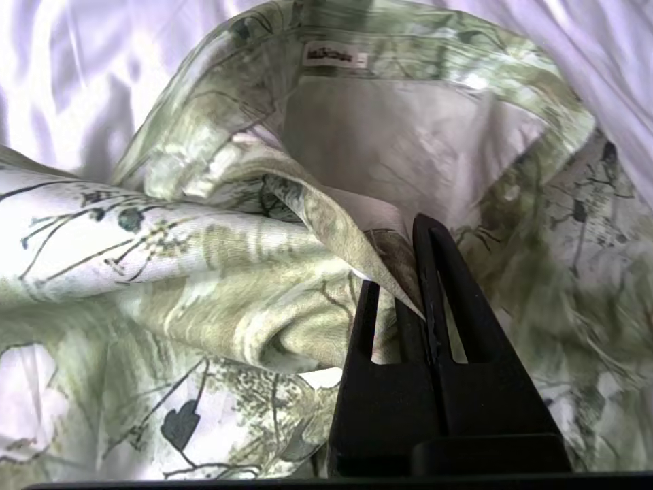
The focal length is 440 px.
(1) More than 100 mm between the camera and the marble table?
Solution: not found
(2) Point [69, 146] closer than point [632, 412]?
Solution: yes
